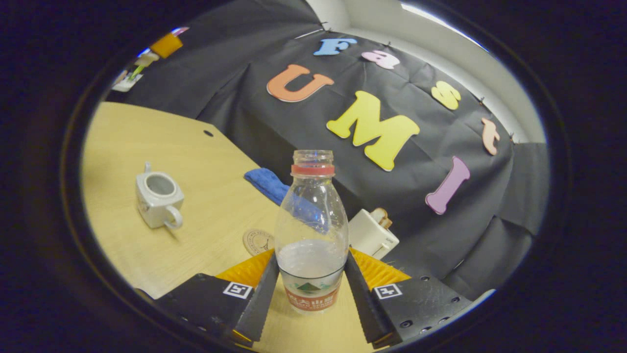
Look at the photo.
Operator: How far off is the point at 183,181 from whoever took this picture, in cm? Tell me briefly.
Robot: From where the picture was taken, the point at 183,181 is about 27.9 centimeters away.
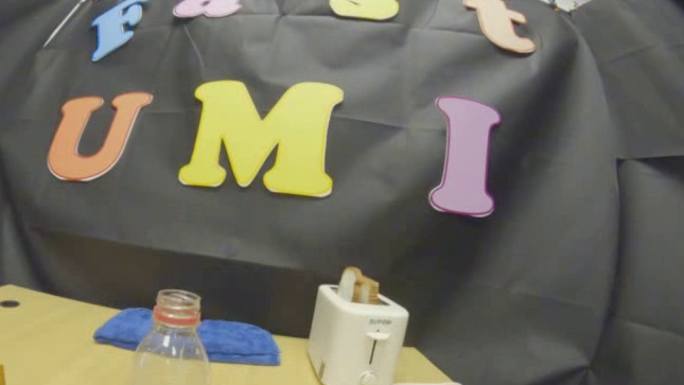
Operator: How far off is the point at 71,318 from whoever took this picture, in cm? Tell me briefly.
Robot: From where the picture was taken, the point at 71,318 is about 51.5 centimeters away.
